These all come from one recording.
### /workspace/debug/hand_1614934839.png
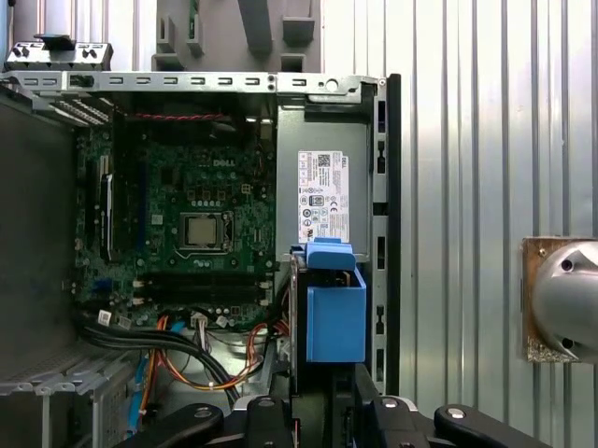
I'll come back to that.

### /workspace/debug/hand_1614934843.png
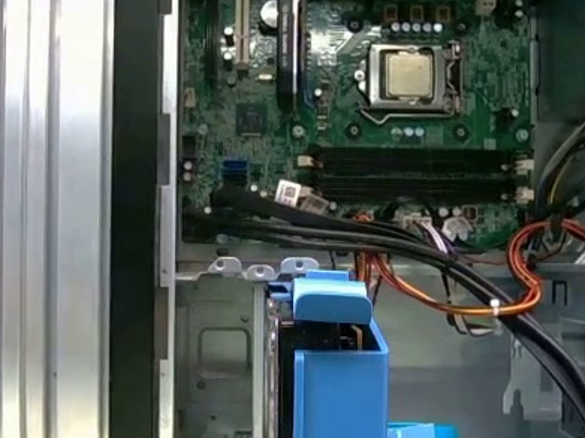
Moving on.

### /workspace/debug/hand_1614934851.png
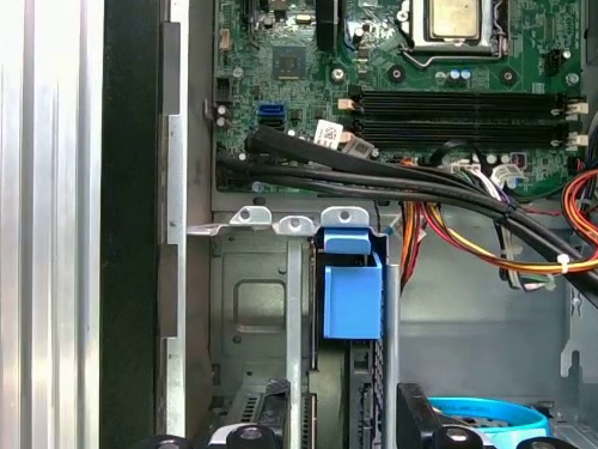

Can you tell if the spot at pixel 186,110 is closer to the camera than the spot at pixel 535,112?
Yep

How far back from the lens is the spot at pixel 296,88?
12.4 inches

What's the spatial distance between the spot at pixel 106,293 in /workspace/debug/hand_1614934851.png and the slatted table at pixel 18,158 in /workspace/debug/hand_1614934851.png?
9.1 inches

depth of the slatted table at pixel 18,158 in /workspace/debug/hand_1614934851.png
13.2 inches

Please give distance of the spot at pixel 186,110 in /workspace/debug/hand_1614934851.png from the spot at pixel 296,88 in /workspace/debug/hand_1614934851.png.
6.4 inches

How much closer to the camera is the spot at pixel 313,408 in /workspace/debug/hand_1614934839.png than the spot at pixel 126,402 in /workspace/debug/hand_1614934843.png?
4.5 inches

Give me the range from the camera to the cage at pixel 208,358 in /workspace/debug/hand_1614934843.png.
16.3 inches

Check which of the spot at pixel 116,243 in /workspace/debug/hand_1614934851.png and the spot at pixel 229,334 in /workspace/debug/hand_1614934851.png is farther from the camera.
The spot at pixel 229,334 in /workspace/debug/hand_1614934851.png

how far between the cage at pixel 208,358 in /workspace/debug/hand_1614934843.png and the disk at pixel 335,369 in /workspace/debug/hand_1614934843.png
12.3 inches

